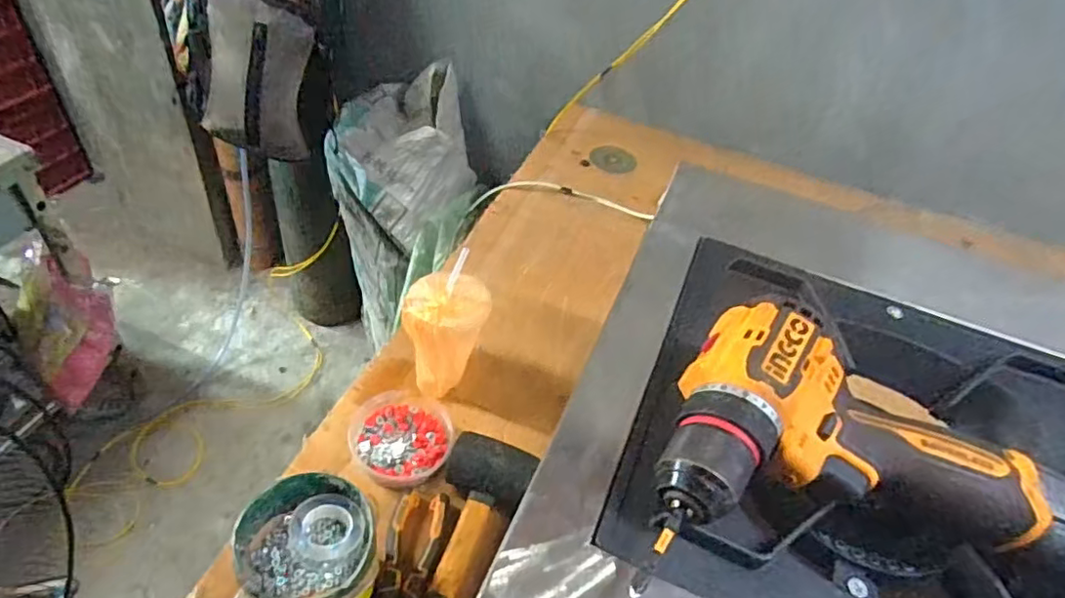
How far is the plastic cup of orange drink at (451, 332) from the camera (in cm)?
70.1
